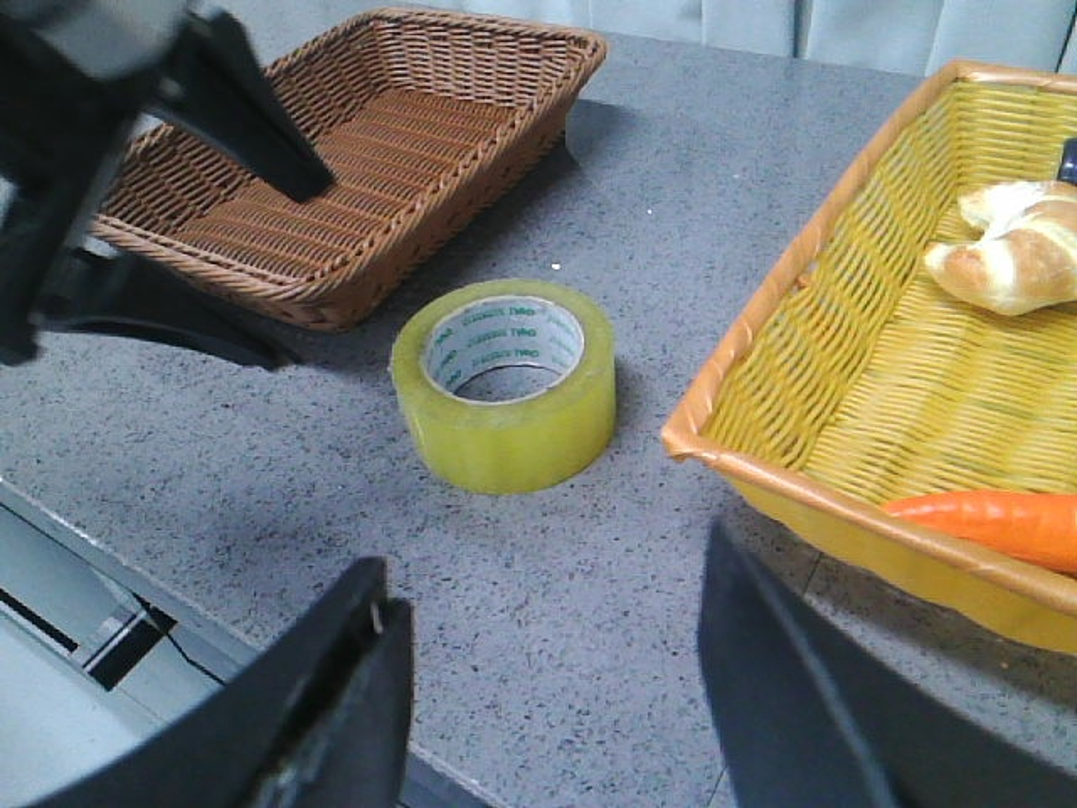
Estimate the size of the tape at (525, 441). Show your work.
Actual size ≈ 10.4 cm
Opposite edges: (396, 389), (613, 383)
Size in the image = √((613 − 396)² + (389 − 383)²) = 217 px
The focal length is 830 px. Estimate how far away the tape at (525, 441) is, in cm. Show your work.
Depth = focal length × actual size / size in the image = 830 × 10.4 / 217 = 39.8 cm
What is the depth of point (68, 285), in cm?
27.5
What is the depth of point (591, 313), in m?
0.42
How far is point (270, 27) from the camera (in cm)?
88.6
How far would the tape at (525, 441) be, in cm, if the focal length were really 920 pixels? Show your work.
Depth = focal length × actual size / size in the image = 920 × 10.4 / 217 = 44.1 cm
